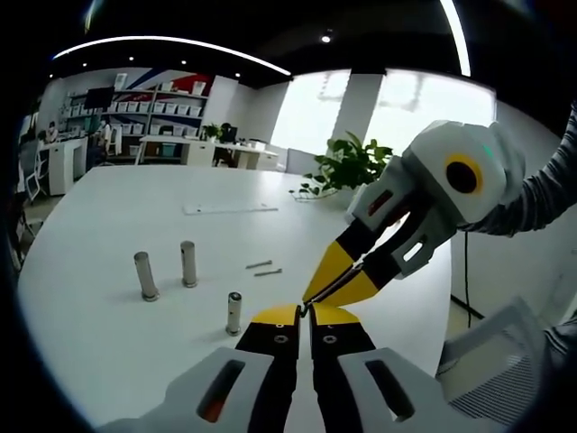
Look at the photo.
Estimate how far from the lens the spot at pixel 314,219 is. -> 63 cm
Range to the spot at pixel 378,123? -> 243 cm
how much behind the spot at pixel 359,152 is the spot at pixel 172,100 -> 245 cm
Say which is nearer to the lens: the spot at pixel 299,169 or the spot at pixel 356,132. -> the spot at pixel 299,169
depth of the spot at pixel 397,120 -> 222 cm
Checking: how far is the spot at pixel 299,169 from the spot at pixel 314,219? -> 124 cm
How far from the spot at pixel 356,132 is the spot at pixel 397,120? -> 67 cm
